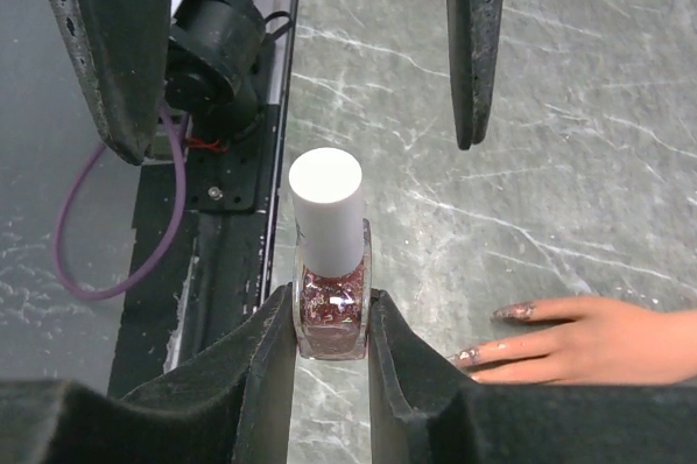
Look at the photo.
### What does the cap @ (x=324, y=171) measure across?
around 0.015 meters

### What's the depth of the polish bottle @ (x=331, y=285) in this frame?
around 0.129 meters

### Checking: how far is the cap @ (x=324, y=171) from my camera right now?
around 0.107 meters

